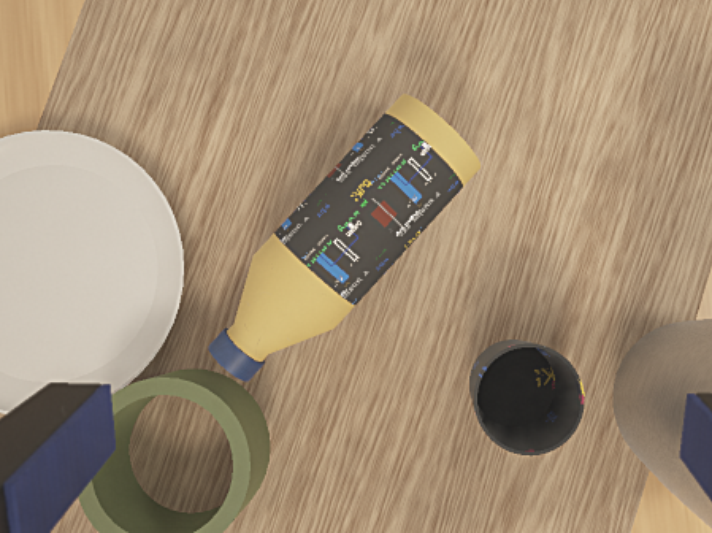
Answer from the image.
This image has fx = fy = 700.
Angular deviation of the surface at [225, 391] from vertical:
0°
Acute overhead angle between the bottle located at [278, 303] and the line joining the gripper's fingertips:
49°
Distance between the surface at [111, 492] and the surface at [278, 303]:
0.144 metres
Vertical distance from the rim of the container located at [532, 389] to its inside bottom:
0.062 metres
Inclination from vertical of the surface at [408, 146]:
84°
